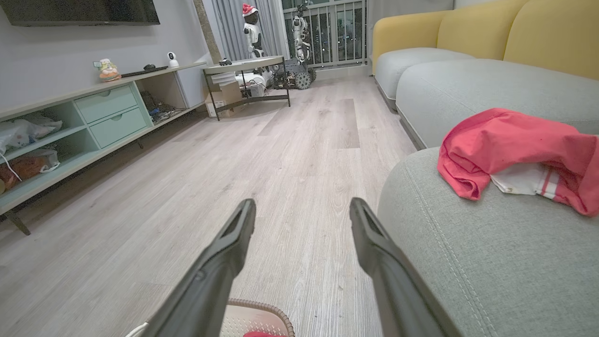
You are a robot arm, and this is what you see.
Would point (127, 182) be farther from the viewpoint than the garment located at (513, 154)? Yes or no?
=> Yes
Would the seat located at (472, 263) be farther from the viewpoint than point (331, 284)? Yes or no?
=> No
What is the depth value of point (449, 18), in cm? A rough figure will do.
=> 222 centimetres
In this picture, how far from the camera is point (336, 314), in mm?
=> 574 millimetres
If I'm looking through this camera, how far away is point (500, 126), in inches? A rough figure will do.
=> 13 inches
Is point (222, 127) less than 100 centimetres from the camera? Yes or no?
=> No
